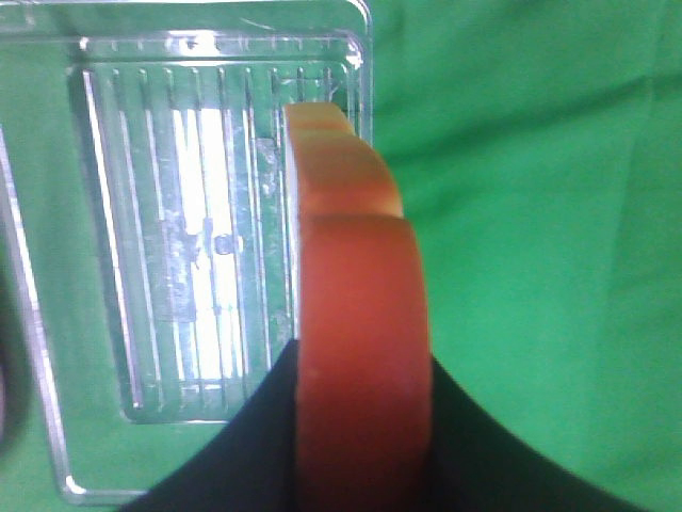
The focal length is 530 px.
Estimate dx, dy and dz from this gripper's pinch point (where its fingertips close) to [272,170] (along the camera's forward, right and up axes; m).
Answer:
(0.118, -0.031, 0.061)

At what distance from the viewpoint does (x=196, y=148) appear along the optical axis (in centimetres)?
23.6

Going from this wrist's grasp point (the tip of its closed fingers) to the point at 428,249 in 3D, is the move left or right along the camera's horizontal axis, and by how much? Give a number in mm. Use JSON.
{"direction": "right", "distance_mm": 41}

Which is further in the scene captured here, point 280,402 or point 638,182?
point 638,182

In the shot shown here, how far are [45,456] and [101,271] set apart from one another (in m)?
0.110

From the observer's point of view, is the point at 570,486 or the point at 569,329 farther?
the point at 569,329

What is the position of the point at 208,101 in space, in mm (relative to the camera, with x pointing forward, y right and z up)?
(231, -57, 58)

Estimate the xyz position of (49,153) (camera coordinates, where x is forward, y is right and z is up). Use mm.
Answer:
(238, -129, 37)

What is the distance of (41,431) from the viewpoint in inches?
10.90

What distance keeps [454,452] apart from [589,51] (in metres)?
0.201

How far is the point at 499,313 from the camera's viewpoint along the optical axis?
0.254 metres

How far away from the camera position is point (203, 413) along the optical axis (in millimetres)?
272

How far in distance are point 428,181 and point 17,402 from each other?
0.764 feet

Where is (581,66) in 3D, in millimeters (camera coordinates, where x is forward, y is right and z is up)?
(223, 100, 71)

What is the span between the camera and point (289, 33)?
8.74 inches

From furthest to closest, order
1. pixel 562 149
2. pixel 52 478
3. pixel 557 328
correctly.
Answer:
pixel 52 478 → pixel 557 328 → pixel 562 149

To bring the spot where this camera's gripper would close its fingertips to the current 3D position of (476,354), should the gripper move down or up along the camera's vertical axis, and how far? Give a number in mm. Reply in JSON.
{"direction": "down", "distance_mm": 26}

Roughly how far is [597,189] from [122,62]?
21.2cm

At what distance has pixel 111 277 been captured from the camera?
25.3 centimetres

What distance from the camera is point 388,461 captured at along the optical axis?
2.83 inches

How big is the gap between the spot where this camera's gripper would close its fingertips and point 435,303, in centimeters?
14.1

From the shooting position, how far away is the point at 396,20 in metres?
0.219

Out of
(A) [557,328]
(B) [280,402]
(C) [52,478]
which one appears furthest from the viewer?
(C) [52,478]

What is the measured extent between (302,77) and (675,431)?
249mm

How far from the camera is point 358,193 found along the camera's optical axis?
0.087 meters

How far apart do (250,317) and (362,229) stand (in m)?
0.188

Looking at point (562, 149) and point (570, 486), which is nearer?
point (570, 486)
